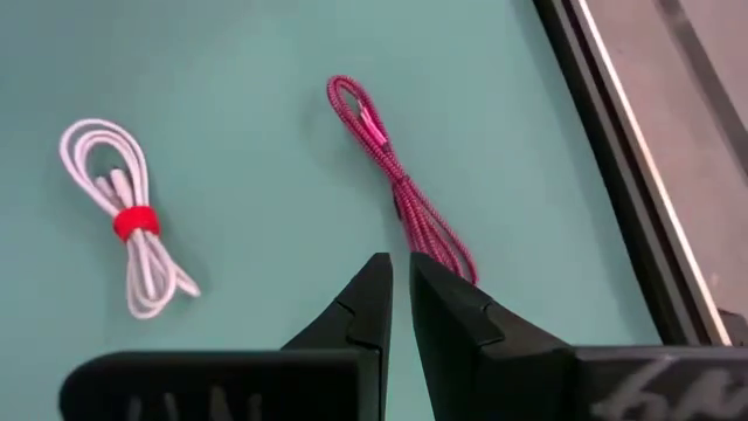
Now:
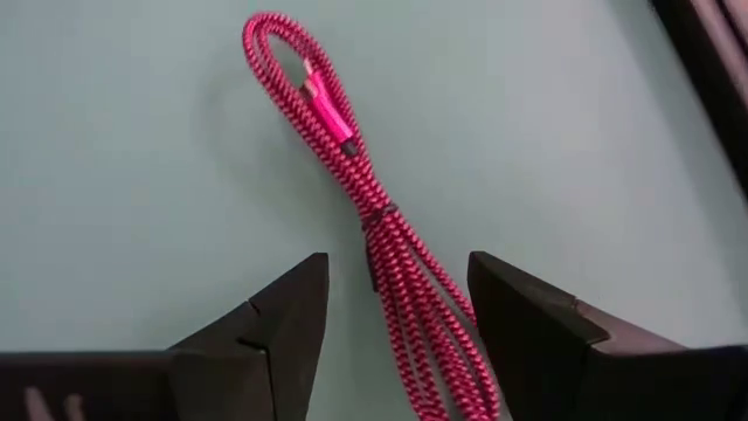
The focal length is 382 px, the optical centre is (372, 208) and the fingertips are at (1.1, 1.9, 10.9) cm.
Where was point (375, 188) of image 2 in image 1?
[399, 168]
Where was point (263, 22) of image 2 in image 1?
[340, 80]
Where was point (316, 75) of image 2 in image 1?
[364, 108]
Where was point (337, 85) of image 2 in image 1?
[375, 112]
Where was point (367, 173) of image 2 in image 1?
[394, 160]
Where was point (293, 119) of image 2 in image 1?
[355, 133]
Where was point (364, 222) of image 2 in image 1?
[392, 185]
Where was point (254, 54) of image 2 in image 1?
[334, 99]
